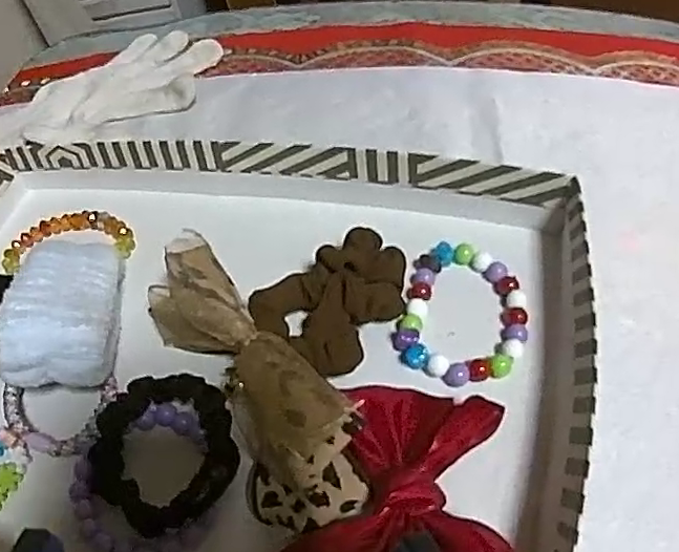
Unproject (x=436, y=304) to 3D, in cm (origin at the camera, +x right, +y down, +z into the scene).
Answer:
(4.3, 1.2, 28.5)

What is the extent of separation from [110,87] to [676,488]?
0.437 m

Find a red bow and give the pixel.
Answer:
(386, 511)

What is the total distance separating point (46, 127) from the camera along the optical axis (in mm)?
421

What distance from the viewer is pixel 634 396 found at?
0.250 m

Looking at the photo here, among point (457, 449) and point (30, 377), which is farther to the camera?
point (30, 377)

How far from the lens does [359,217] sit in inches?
12.83

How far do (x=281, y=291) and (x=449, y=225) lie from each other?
96 mm

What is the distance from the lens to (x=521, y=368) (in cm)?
25.9

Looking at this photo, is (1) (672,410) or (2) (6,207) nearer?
(1) (672,410)

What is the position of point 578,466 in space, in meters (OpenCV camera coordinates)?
(0.081, 0.059, 0.196)

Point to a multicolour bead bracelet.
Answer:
(465, 317)

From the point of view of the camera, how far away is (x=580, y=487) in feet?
0.611

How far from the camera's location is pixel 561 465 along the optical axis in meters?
0.210

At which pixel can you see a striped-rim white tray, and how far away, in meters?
[570,333], 0.251 meters

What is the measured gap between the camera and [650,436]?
0.236 meters

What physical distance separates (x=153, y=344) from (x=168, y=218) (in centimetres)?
8.6

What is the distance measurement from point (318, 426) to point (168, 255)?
0.355 feet

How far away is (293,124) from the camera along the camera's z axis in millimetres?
399

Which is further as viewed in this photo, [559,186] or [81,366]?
[559,186]
